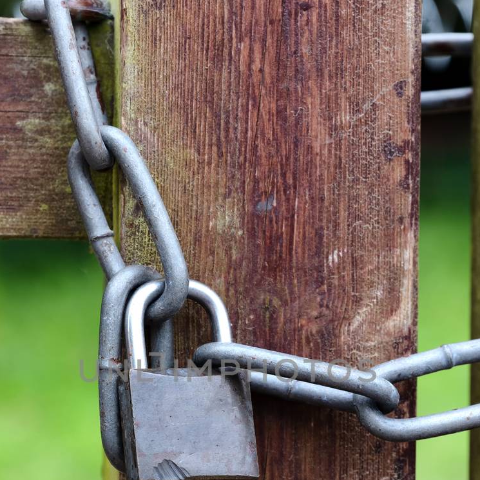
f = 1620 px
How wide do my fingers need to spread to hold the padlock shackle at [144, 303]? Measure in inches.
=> Somewhere near 1.2in.
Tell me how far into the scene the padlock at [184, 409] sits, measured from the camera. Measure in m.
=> Somewhere near 0.489m.
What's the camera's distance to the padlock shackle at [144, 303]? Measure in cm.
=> 49.5cm from the camera.
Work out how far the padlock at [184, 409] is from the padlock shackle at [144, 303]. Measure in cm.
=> About 3.5cm apart.
